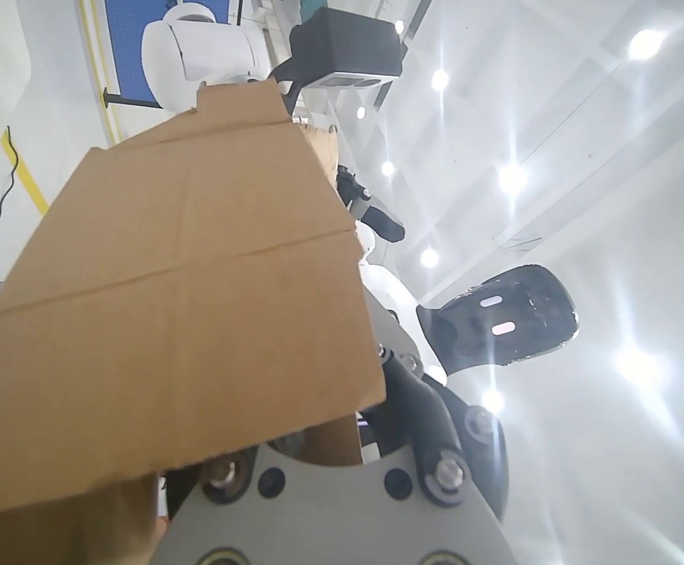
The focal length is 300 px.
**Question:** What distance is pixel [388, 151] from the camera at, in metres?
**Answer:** About 5.395 m from the camera.

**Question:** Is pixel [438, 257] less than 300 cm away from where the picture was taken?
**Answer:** No.

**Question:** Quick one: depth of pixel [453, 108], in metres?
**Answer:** The camera is 4.411 m from pixel [453, 108].

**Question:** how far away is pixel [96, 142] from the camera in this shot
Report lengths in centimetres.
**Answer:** Estimated at 240.5 cm.

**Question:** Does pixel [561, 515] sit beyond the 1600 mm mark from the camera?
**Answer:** Yes.

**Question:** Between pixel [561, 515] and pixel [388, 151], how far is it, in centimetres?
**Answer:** About 594.4 cm, straight-line.

